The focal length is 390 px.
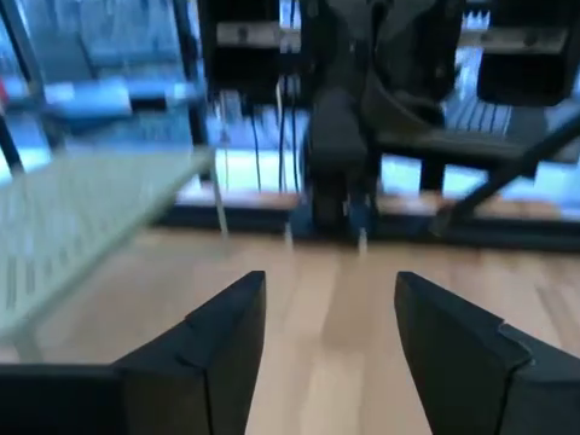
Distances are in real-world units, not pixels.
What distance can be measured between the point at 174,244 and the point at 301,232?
0.645 feet

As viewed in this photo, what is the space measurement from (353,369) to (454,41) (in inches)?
11.64

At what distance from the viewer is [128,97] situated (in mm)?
2042

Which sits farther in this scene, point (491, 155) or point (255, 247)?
point (491, 155)

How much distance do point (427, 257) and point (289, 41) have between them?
393mm

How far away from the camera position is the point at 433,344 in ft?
0.27

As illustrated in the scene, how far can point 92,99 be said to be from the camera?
213.4 cm

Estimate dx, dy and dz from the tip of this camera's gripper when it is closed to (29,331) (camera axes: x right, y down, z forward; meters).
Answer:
(-0.169, 0.049, 0.127)

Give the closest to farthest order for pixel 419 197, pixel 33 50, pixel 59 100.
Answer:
pixel 419 197, pixel 59 100, pixel 33 50

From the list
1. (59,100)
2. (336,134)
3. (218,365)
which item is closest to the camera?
(218,365)

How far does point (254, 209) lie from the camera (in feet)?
2.12

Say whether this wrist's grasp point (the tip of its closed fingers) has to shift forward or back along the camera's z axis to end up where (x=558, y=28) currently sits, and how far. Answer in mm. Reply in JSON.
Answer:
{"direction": "forward", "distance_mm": 69}

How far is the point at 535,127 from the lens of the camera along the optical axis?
0.71 metres

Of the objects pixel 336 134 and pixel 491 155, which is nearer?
pixel 336 134

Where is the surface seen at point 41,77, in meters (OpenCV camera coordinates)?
(-2.037, -1.146, 3.210)

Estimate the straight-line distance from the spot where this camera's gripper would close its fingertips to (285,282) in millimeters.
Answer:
392

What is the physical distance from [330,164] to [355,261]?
13.4cm

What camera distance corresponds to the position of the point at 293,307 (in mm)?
453

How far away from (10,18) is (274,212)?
389.0cm

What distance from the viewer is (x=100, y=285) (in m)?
0.52

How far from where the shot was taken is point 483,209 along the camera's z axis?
2.016 ft

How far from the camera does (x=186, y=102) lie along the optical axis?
189.3cm

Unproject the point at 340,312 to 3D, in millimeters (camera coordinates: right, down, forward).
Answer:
(57, 107, 441)

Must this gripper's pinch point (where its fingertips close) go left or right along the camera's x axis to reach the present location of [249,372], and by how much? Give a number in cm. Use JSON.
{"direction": "left", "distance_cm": 2.0}

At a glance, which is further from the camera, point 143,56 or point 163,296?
point 143,56

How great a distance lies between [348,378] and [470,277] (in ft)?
0.72

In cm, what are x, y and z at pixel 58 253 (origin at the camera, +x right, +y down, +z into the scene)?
(-17.7, 2.7, 29.9)
